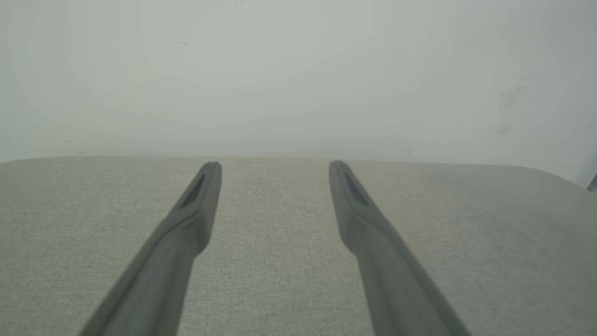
Depth check: is point [405, 106] in front of point [276, 61] from the camera's point of view? Format: JSON
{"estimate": false}

From point [405, 106], how far is point [32, 99] (cm)? Format: JSON
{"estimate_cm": 84.9}

Looking at this photo, is point [32, 99] or point [468, 137] farther from where the picture was taken? Format: JSON
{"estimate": "point [468, 137]"}

What depth does the camera see point [109, 64] at (cm)? Format: JSON
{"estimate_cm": 52.2}

Please compare point [331, 284] and point [525, 36] and say which is nearer to the camera. Format: JSON
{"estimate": "point [331, 284]"}

need distance point [468, 137] to point [109, 64]
(in cm) Format: JSON
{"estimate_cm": 91.1}

